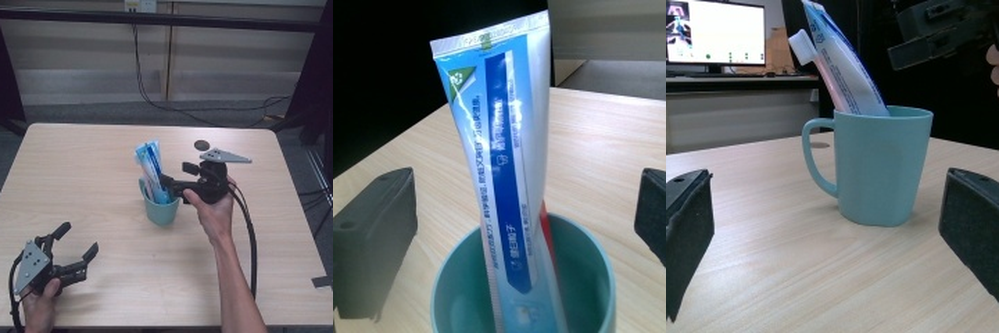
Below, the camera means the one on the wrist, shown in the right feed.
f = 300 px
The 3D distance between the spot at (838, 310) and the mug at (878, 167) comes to 12.2 cm.
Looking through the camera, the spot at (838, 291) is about 19.6 cm away.
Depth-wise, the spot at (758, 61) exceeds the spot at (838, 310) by 165.2 cm.
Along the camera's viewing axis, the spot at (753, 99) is 161.7 cm out.
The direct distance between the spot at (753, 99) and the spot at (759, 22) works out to 51.3 cm.
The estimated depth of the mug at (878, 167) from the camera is 26.0 cm.
